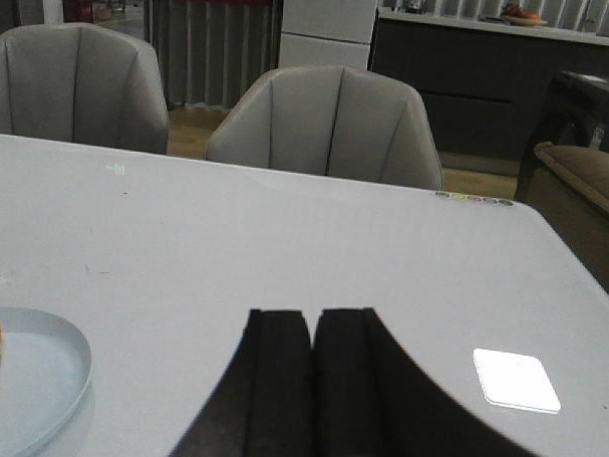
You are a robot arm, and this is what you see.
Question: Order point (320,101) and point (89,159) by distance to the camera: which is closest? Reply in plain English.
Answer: Point (89,159) is in front.

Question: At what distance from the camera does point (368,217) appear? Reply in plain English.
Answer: About 30.1 inches from the camera.

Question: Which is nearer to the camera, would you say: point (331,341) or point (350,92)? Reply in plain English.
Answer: Point (331,341) is the nearer one.

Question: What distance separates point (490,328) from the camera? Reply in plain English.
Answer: Its depth is about 21.5 inches.

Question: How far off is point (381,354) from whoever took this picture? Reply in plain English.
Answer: The camera is 3.7 inches from point (381,354).

